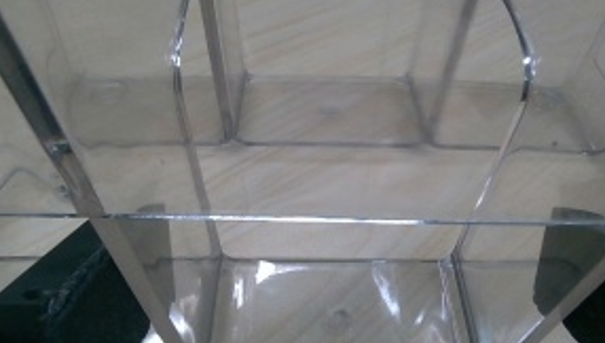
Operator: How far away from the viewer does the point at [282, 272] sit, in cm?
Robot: 15.4 centimeters
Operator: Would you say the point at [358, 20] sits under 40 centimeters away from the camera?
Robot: Yes
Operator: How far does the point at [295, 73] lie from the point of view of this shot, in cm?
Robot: 23.5 centimeters
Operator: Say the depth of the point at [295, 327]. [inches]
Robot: 5.5 inches
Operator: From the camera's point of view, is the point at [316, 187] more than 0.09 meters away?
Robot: Yes
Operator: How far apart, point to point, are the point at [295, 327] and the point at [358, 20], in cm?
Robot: 19.4 centimeters
